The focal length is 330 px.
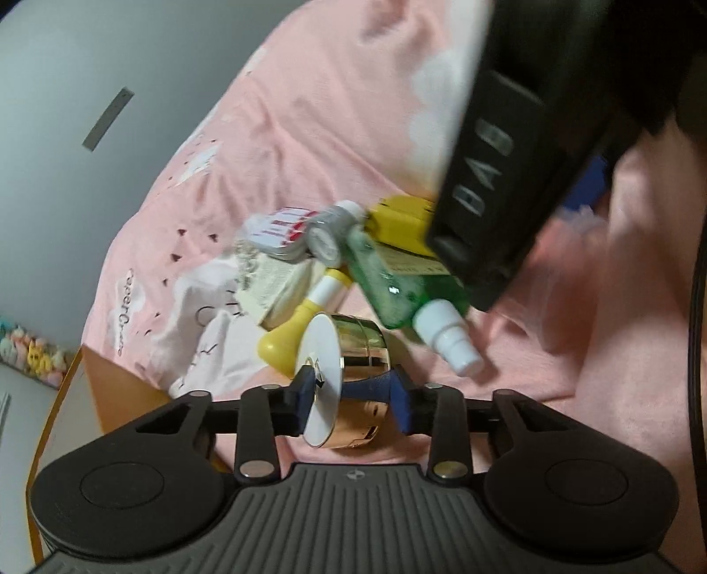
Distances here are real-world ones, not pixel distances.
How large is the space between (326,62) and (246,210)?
0.167 metres

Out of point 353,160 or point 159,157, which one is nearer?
point 353,160

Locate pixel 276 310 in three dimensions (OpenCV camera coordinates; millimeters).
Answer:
(-60, 13, 248)

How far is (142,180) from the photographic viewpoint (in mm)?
1627

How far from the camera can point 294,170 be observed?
27.6 cm

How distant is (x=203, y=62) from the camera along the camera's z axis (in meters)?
1.573

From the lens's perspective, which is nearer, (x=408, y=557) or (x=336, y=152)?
(x=408, y=557)

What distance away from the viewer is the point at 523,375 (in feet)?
0.408

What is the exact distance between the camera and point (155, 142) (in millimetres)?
1594

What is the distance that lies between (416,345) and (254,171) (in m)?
0.232

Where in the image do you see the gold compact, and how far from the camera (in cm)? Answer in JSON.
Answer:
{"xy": [350, 375], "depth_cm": 13.8}

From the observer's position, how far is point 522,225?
0.203 feet

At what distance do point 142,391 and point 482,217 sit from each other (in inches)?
12.78

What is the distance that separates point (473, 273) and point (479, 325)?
78 millimetres

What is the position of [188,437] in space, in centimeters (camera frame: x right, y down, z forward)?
(-4.0, 3.5, 6.7)

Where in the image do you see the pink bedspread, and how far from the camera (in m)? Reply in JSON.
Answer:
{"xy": [309, 133], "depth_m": 0.246}

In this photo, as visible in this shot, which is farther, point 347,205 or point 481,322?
point 347,205

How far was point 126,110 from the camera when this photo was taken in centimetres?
139.8

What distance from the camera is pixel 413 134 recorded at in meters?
0.181
